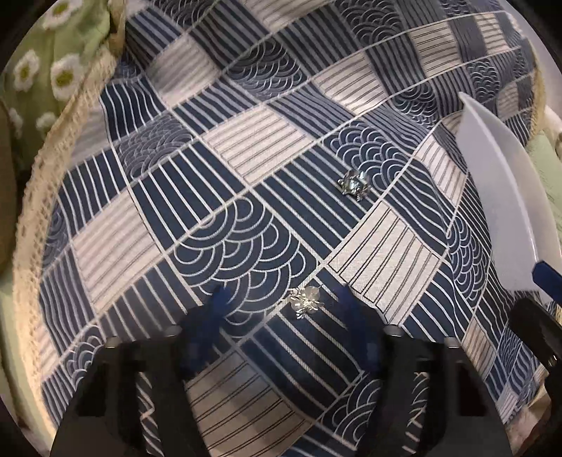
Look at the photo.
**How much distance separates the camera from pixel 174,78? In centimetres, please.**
18.0 centimetres

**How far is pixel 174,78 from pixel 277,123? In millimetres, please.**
143 millimetres

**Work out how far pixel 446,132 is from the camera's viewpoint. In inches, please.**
8.6 inches

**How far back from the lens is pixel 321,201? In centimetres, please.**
15.3 centimetres

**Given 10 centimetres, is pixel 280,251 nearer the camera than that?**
nope

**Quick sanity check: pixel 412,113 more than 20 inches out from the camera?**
nope

